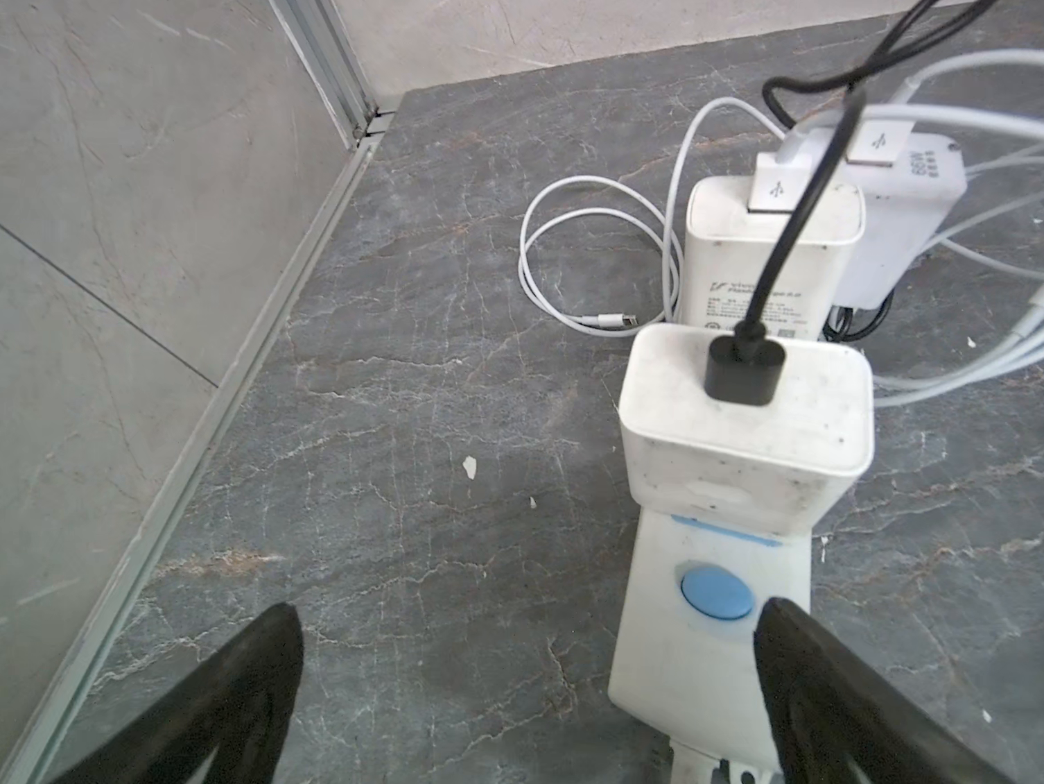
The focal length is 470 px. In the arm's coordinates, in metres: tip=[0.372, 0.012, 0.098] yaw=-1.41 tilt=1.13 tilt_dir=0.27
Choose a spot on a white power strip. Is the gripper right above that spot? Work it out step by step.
White power strip: pixel (707, 646)
Going straight down, the gripper lands at: (581, 684)
Gap right in the image: about 0.040 m
Gap up in the image: about 0.005 m
Image right, in the arm's axes = (cos(yaw), sin(yaw)) = (cos(-1.41), sin(-1.41)) = (0.160, -0.987)
Image up, in the arm's axes = (-sin(yaw), cos(yaw)) = (0.987, 0.160)
Move = gap right * image right + gap up * image up = 0.040 * (0.160, -0.987) + 0.005 * (0.987, 0.160) = (0.011, -0.039) m
New position = tip + move = (0.372, 0.012) + (0.011, -0.039) = (0.383, -0.027) m
Distance to move = sqrt(0.011^2 + (-0.039)^2) = 0.041 m
Lined up (within 0.02 m)? 0.041 >= 0.02, so no
